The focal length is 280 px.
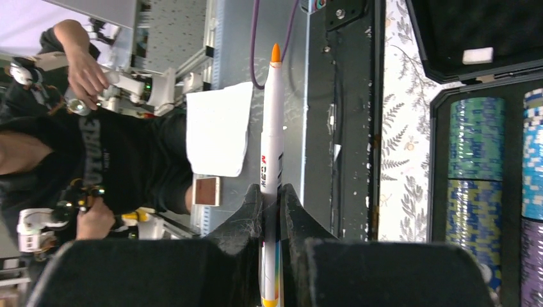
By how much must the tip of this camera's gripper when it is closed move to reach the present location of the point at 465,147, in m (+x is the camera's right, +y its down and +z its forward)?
(0.162, -0.026, 0.082)

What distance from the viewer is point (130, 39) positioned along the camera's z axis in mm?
1996

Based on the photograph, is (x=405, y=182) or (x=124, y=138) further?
(x=124, y=138)

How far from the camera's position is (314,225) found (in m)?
0.091

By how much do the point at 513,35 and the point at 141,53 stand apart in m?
2.199

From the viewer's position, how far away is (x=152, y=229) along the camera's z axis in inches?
37.09

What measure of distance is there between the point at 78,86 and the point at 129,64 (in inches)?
54.71

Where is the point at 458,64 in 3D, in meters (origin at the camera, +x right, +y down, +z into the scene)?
(0.170, -0.085, 0.253)

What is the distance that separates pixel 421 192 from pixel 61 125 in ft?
3.183

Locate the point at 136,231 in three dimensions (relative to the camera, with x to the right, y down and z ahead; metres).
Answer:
(-0.471, 0.255, 0.939)

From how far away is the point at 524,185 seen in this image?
20.5cm

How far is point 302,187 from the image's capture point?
466 millimetres

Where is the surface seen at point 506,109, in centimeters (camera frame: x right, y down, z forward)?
(19.0, -3.9, 22.4)

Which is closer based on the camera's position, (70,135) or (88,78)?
(88,78)

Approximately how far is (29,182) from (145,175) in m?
0.344

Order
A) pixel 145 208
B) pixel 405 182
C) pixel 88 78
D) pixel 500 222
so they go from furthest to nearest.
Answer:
pixel 145 208 → pixel 88 78 → pixel 405 182 → pixel 500 222

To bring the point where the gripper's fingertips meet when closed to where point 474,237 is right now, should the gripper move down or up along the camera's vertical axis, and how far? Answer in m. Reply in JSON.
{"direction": "down", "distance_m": 0.047}

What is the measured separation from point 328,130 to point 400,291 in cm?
41.1

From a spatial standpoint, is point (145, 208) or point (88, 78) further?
point (145, 208)

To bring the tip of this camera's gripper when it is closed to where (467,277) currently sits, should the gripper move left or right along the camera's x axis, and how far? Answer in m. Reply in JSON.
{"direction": "right", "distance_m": 0.023}

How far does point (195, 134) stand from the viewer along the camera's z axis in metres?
0.779

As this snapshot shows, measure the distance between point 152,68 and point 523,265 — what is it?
2159 mm

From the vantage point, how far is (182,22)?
2064 millimetres

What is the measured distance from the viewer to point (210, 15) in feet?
2.715

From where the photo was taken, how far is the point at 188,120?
807 mm

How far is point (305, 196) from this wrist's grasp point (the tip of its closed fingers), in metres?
0.317

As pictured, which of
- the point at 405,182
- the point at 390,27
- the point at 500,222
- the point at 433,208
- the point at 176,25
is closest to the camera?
the point at 500,222
